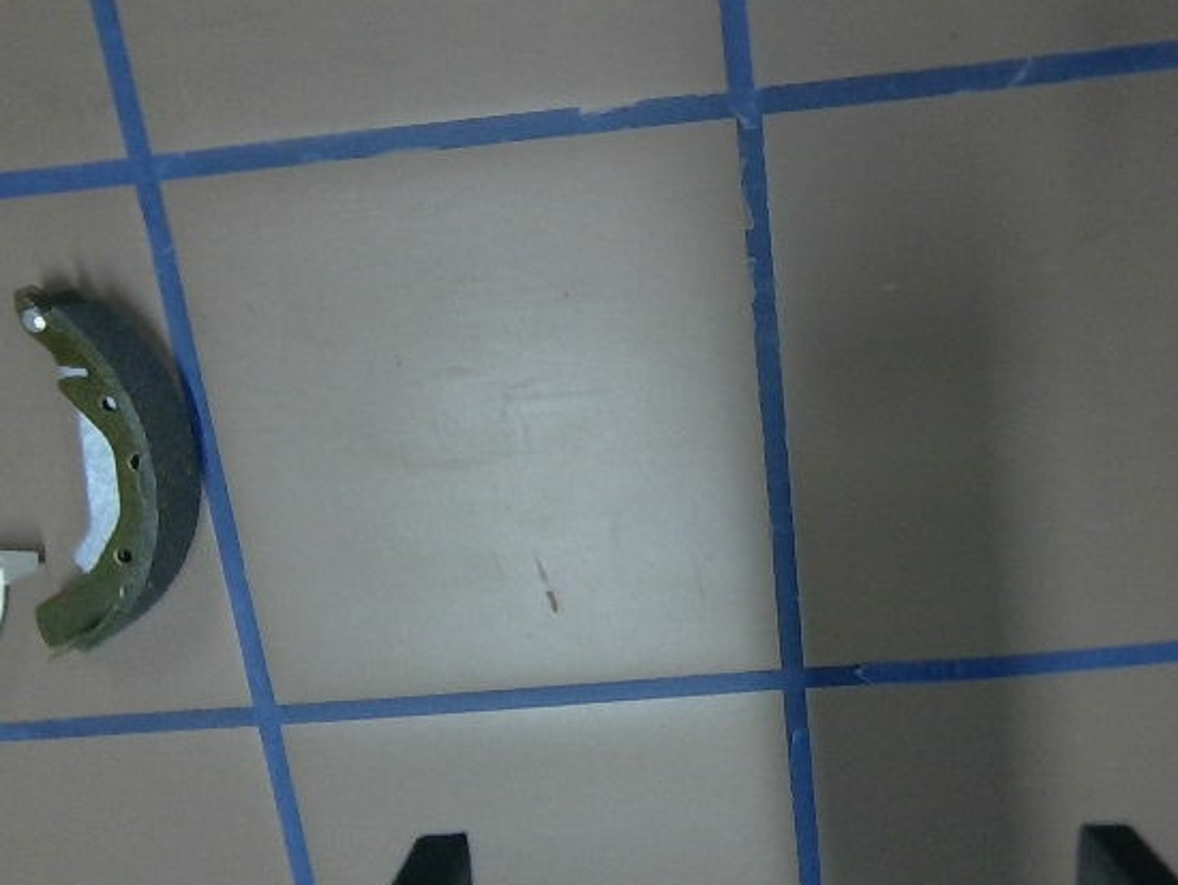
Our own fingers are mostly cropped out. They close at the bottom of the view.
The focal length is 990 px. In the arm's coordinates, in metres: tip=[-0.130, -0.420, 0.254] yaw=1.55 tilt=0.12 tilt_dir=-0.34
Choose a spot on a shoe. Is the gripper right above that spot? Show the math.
Shoe: pixel (118, 491)
Going straight down, the gripper lands at: (747, 489)
Offset right in the picture ≈ -0.261 m
Offset up in the picture ≈ 0.006 m
Picture right, in the arm's axes = (cos(yaw), sin(yaw)) = (cos(1.55), sin(1.55)) = (0.021, 1.000)
Picture up, in the arm's axes = (-sin(yaw), cos(yaw)) = (-1.000, 0.021)
Move = offset right × picture right + offset up × picture up = -0.261 × (0.021, 1.000) + 0.006 × (-1.000, 0.021) = (-0.011, -0.261) m
Target = tip + move = (-0.130, -0.420) + (-0.011, -0.261) = (-0.141, -0.681) m
Length of the move = √((-0.011)² + (-0.261)²) = 0.261 m
Lined up (within 0.02 m)? 0.261 ≥ 0.02, so no
